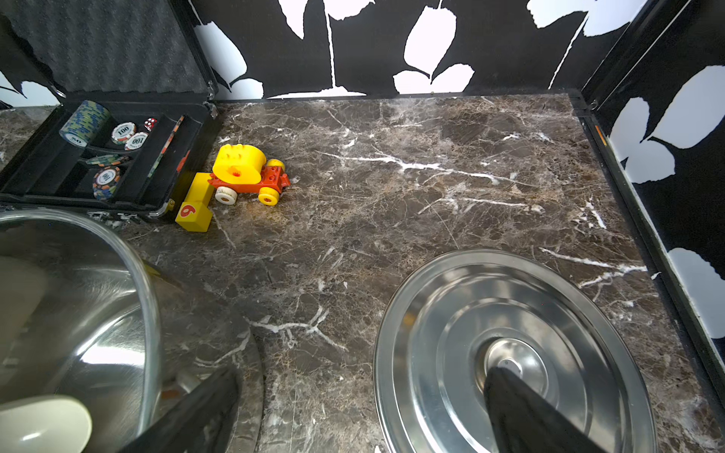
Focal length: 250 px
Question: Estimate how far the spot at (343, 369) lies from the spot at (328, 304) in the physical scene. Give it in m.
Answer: 0.068 m

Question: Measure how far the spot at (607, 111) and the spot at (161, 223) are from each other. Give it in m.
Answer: 0.758 m

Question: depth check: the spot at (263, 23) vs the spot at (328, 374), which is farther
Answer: the spot at (263, 23)

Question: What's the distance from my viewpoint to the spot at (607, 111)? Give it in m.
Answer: 0.454 m

